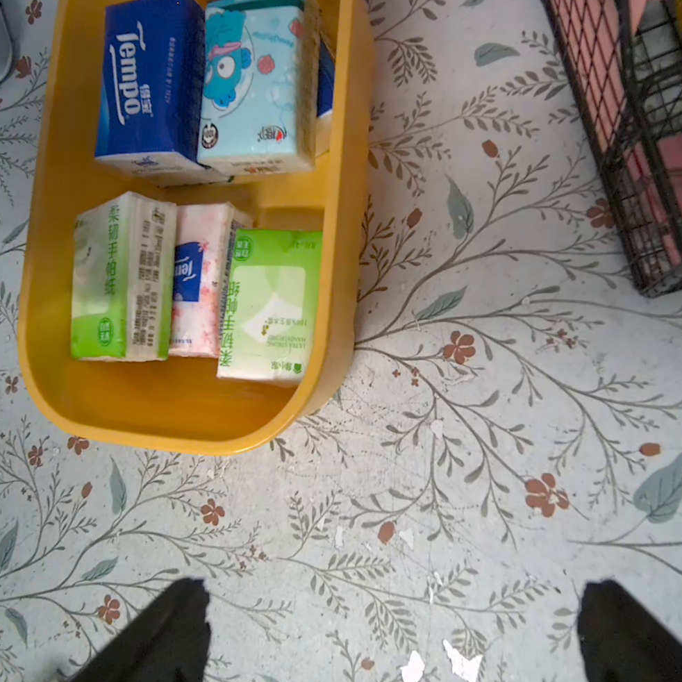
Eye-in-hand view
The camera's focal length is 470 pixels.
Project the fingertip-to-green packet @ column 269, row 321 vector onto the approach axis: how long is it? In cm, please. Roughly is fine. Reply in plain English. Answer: 14 cm.
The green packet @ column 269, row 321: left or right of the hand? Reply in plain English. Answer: Left, as far as I can tell.
